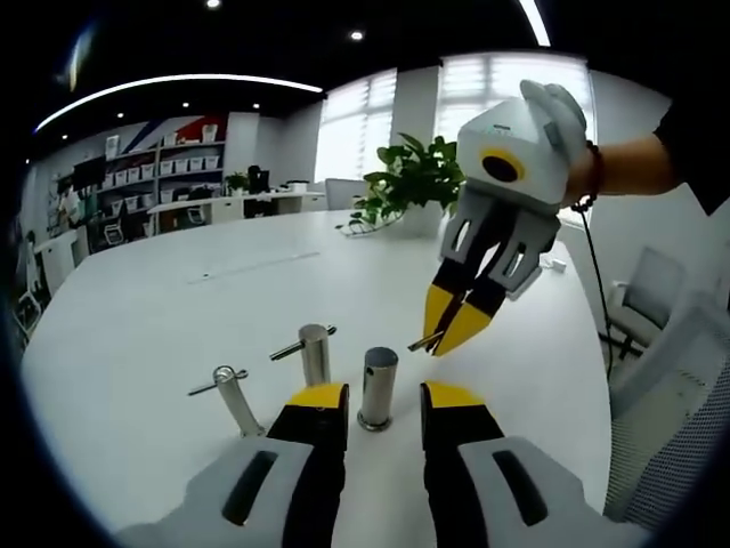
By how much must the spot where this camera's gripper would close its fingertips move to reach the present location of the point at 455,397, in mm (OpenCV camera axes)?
(27, -10, -30)

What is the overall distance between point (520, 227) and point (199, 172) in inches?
220.03

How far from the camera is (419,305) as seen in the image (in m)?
0.34

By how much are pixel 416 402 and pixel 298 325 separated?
0.16m

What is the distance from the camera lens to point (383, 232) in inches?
31.43

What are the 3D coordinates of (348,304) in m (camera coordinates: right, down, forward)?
(-0.041, 0.036, 0.320)

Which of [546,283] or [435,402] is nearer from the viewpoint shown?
[435,402]

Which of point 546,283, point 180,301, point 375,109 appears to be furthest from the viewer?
point 375,109

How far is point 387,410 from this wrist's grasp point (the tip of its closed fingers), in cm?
4.2

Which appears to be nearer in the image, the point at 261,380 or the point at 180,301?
the point at 261,380

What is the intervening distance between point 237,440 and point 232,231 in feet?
2.42

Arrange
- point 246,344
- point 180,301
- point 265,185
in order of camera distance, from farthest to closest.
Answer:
point 265,185, point 180,301, point 246,344

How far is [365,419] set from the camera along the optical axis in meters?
0.15

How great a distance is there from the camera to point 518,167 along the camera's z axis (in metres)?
0.10

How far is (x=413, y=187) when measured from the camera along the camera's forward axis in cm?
72.4

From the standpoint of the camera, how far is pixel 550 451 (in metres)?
0.11

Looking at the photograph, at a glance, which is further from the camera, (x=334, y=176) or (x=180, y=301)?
(x=334, y=176)

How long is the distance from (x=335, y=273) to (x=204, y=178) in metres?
5.28

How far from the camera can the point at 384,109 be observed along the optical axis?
116.87 inches

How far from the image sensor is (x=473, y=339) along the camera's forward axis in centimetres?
26.4

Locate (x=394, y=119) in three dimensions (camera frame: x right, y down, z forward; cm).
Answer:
(20.1, -216.3, 279.5)

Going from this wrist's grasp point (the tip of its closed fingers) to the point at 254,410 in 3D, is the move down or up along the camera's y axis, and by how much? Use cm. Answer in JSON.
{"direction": "down", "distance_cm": 4.2}

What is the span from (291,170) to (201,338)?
561.1cm

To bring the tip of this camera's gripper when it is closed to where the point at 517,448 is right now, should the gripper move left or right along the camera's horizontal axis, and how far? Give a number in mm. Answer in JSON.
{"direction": "right", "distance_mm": 37}

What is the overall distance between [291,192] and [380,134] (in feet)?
5.15

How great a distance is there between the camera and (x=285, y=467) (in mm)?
46

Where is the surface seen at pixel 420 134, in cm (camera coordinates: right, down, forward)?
(50.5, -176.6, 257.6)
